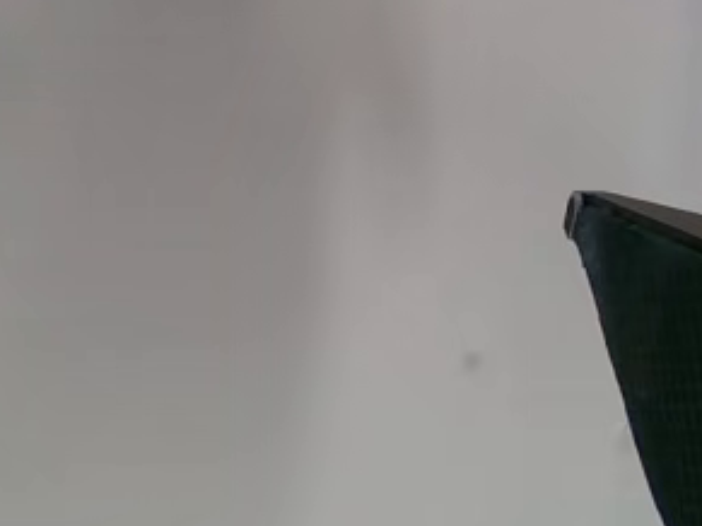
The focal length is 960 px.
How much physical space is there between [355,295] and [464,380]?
26 mm

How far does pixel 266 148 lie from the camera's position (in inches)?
8.03

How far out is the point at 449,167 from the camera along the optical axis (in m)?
0.21

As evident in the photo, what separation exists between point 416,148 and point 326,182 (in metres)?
0.02

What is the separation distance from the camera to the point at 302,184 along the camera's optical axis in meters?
0.20

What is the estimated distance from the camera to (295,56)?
0.21 meters

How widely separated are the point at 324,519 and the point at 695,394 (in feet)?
0.36

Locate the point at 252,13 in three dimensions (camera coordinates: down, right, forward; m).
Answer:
(-0.057, -0.022, 0.212)

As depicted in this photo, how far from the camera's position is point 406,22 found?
8.51 inches

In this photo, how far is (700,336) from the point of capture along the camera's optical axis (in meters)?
0.09

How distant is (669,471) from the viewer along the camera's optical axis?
91 millimetres

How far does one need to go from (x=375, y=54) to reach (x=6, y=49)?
8.3 centimetres

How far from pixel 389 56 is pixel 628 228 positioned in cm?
12.5

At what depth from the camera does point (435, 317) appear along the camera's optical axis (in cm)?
19.8

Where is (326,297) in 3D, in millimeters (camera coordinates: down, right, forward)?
(7, -5, 197)

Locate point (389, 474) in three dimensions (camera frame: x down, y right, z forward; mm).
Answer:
(39, 7, 188)

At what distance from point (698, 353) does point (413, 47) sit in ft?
0.46

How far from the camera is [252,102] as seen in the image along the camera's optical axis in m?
0.21
